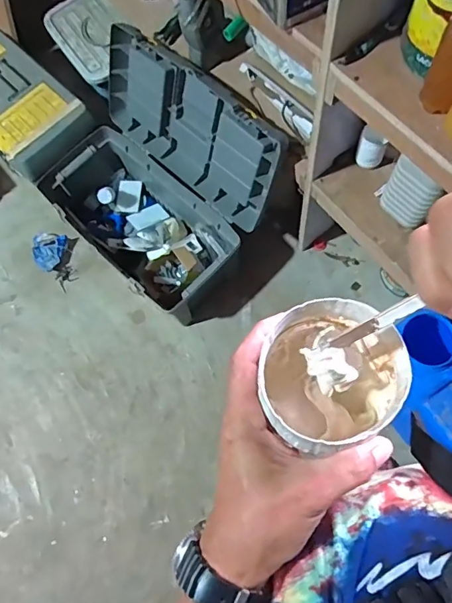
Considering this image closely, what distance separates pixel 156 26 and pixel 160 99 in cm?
30.2

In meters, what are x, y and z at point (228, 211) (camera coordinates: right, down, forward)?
(0.008, -0.248, 1.289)

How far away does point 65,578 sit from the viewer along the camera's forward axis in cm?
126.6

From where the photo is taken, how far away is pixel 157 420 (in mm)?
1391

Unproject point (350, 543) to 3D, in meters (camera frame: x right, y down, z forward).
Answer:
(0.076, 0.147, 0.286)

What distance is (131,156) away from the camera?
1.44 metres

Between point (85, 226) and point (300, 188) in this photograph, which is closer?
point (300, 188)

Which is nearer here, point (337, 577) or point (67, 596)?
point (337, 577)

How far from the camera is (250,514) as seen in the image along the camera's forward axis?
28.5cm

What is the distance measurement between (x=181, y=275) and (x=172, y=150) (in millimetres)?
367

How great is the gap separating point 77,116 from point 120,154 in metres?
0.17

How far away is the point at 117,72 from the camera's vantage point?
130.3cm

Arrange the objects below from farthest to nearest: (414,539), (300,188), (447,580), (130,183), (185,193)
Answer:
(130,183), (185,193), (300,188), (414,539), (447,580)

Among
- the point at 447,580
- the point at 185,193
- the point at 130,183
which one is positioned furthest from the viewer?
the point at 130,183

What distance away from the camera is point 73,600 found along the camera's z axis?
1.25 m

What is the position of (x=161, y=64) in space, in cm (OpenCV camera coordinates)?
(-16.5, -60.4, 120.0)

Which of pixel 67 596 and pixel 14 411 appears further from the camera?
pixel 14 411

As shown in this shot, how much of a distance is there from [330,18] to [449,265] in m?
0.67

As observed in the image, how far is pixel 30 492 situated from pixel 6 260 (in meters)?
0.73

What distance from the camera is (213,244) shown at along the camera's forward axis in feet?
4.46

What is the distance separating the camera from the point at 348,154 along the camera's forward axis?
3.530 ft

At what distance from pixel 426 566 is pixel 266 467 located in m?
0.10

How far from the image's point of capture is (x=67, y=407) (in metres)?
1.41
